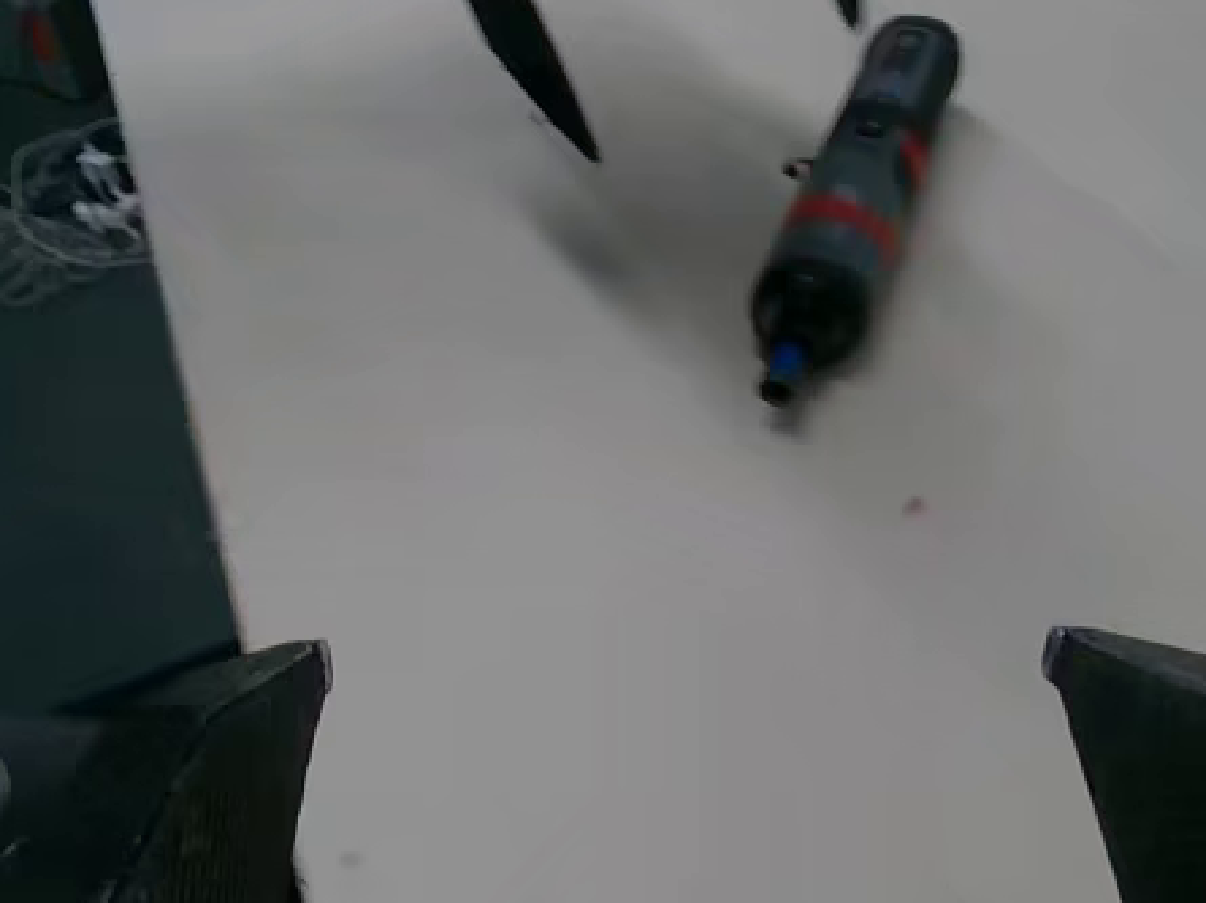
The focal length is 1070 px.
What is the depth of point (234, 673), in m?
0.09
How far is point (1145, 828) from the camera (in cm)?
8.6
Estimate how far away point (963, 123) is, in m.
0.34
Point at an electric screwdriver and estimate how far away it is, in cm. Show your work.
Pixel: (841, 242)
Opposite edges: (804, 189), (903, 233)
Size in pixels = √((903 - 804)² + (233 - 189)²) = 108 px
Actual size ≈ 2.9 cm
Depth = focal length × actual size / size in pixels = 1070 × 2.9 / 108 = 28.7 cm
